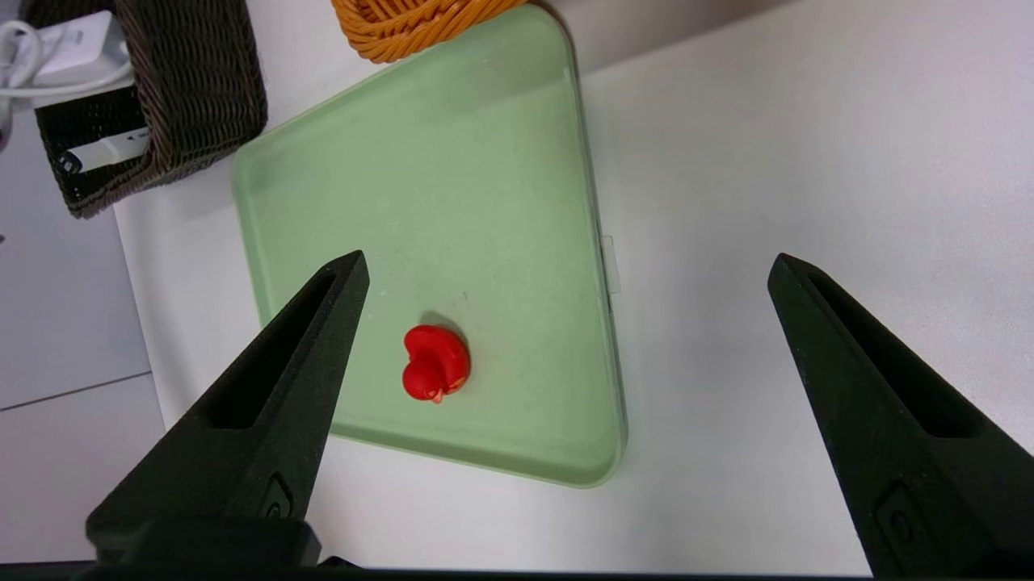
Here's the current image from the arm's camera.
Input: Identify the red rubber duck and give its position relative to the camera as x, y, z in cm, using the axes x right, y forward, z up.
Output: -5.3, 33.1, -5.0
